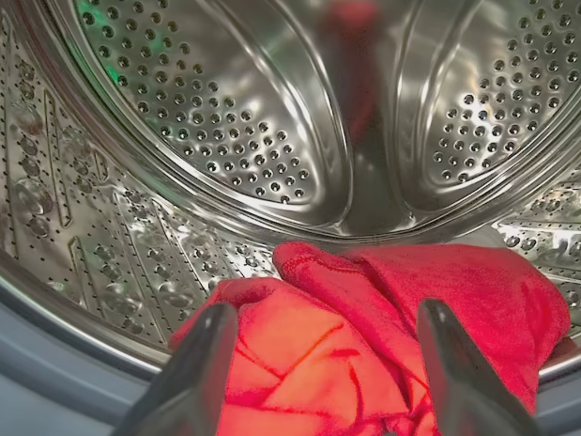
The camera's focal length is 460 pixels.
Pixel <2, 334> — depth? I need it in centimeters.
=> Close to 18.5 cm.
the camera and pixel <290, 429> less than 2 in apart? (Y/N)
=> N
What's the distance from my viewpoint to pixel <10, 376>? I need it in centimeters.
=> Estimated at 17.7 cm.
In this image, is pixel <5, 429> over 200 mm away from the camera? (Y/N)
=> N
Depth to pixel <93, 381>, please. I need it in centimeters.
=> It's about 19.3 cm away.
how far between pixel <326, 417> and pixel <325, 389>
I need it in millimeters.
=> Estimated: 10 mm.
